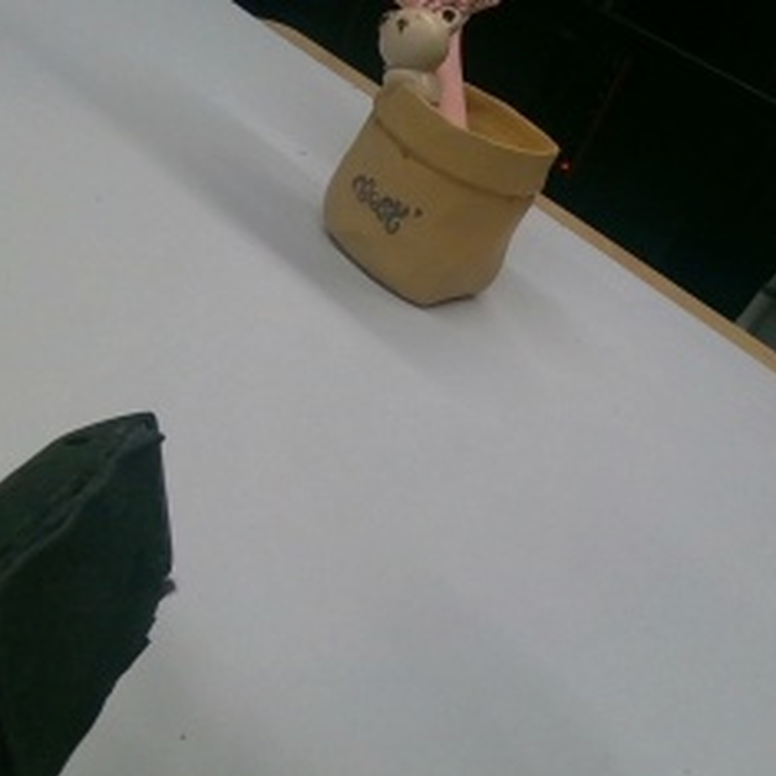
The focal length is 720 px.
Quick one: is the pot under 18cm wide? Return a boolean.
True
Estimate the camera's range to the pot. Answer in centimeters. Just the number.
28.2
